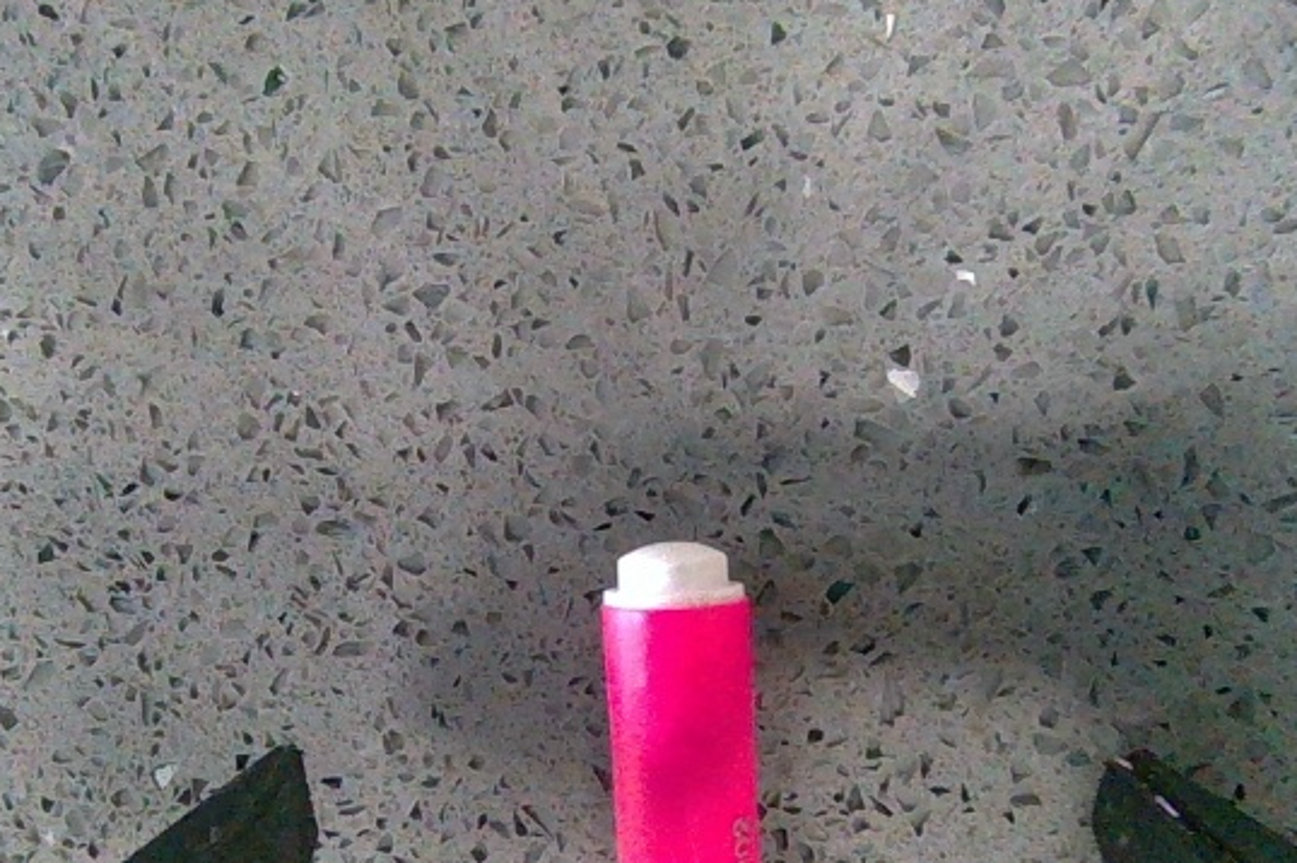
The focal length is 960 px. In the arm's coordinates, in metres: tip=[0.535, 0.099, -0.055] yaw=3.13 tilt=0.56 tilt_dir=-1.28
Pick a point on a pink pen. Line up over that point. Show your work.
Pink pen: pixel (688, 842)
Going straight down, the gripper lands at: (684, 779)
Offset right in the image ~ 0.001 m
Offset up in the image ~ -0.006 m
Image right, in the arm's axes = (cos(yaw), sin(yaw)) = (cos(3.13), sin(3.13)) = (-1.000, 0.012)
Image up, in the arm's axes = (-sin(yaw), cos(yaw)) = (-0.012, -1.000)
Move = offset right * image right + offset up * image up = 0.001 * (-1.000, 0.012) + (-0.006) * (-0.012, -1.000) = (-0.001, 0.006) m
Target = tip + move = (0.535, 0.099) + (-0.001, 0.006) = (0.534, 0.105) m
Length of the move = sqrt((-0.001)**2 + 0.006**2) = 0.006 m
Already lined up (within 0.02 m)? 0.006 < 0.02, so yes
